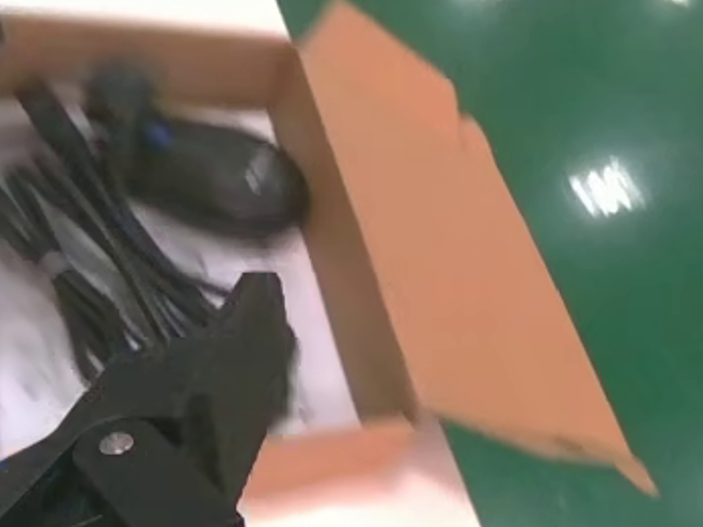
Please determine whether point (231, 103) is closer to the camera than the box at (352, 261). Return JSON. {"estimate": false}
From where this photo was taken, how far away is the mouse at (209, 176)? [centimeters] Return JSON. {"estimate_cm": 44.2}
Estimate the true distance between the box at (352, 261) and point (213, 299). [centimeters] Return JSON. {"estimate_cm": 6.6}
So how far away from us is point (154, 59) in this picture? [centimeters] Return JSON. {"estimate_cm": 46.7}
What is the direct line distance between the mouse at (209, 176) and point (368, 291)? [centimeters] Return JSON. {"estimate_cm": 9.9}
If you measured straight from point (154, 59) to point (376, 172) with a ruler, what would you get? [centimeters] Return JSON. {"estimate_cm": 12.5}
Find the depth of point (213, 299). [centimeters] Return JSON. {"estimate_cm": 42.6}
